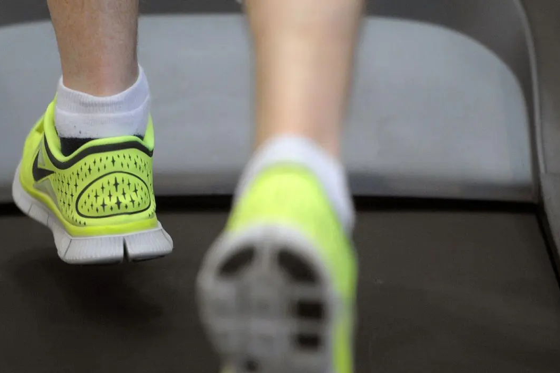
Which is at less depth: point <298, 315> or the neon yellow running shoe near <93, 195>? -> Point <298, 315>
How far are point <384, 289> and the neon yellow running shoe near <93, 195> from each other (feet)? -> 1.0 feet
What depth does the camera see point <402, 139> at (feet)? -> 4.5 feet
